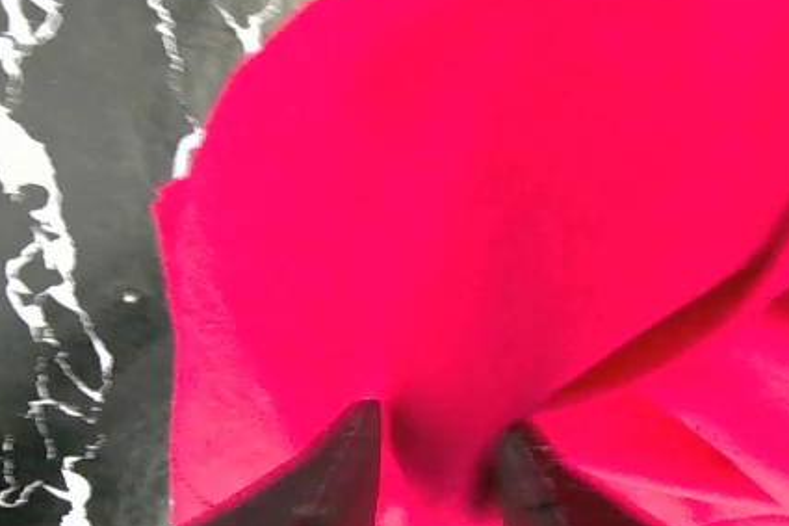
To center the gripper on the red cloth near [593, 164], go left or right? right
Approach-axis distance from fingertips to the red cloth near [593, 164], please. Answer in cm. Leave out the unit. 2.6
